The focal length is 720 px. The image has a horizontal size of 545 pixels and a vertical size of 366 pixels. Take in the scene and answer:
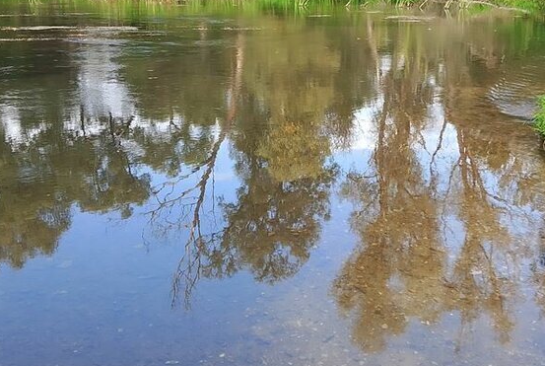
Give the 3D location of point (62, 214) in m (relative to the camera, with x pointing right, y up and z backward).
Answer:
(-1.74, -0.26, -5.99)

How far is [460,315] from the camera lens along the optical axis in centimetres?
451

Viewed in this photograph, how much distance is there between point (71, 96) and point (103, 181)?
11.5ft

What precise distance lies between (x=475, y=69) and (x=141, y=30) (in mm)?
8438

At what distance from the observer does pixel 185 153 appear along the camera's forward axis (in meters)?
7.56

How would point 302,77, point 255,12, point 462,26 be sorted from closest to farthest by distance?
point 302,77 → point 462,26 → point 255,12

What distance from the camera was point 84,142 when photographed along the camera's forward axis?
783 cm

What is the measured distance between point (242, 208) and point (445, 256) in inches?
70.3

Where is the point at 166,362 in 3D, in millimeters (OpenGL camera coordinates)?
(-582, -976, -4016)

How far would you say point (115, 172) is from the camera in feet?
23.0

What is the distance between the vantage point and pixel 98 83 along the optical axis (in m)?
10.7

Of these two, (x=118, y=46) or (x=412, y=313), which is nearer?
(x=412, y=313)

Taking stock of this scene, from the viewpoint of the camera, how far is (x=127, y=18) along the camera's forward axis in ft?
64.3

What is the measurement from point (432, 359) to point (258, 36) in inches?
486

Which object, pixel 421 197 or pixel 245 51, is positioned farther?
pixel 245 51

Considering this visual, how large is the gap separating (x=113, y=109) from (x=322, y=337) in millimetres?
5791

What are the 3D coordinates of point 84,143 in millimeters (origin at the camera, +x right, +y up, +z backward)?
(-2046, 432, -7801)

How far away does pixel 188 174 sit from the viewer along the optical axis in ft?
22.9

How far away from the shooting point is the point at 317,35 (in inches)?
632

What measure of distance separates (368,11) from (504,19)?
4.07 m

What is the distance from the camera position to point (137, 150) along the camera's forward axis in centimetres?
765

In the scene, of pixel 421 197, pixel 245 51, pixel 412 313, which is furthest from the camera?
pixel 245 51
